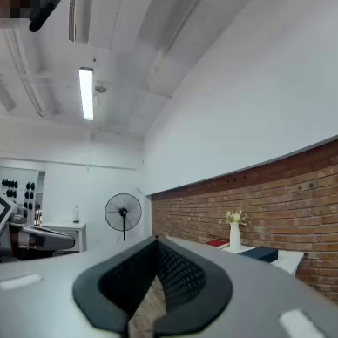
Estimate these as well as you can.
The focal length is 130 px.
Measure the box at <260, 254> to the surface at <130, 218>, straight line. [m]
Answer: Around 2.48 m.
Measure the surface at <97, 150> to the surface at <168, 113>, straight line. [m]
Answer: Around 2.06 m.
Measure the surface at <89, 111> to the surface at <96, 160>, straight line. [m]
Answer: Around 1.30 m.
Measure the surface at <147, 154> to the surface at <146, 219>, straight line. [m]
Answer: Around 1.66 m.
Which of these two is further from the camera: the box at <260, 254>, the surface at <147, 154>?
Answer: The surface at <147, 154>.
